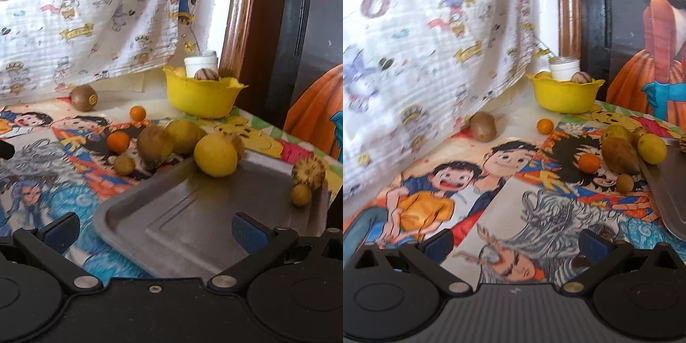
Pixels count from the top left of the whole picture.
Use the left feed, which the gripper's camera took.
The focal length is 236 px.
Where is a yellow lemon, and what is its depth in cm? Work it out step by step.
Pixel: (215, 155)
Endpoints: (204, 136), (226, 176)
Apparent size = √((226 - 204)² + (176 - 136)²) = 46 px
Actual size ≈ 6.2 cm
Distance = focal length × actual size / apparent size = 236 × 6.2 / 46 = 31.8 cm
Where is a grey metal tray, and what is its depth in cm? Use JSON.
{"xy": [184, 224], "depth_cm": 22.7}
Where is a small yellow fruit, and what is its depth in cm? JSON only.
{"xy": [301, 195], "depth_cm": 25.0}
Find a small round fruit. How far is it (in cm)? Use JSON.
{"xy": [124, 164], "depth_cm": 28.7}
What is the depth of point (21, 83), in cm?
38.8
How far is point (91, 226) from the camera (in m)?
0.206
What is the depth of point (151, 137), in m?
0.305
